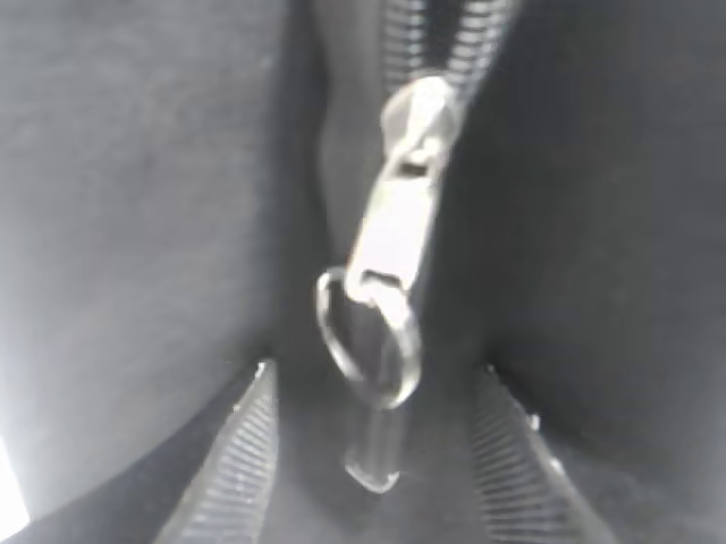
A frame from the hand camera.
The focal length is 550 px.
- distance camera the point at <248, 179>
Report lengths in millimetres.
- About 107 mm from the camera.
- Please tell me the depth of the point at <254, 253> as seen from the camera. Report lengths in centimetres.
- It's roughly 11.3 cm from the lens.
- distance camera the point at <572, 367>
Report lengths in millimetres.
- Depth: 103 mm.
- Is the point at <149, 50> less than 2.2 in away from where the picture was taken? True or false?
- false
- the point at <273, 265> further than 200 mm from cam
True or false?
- false
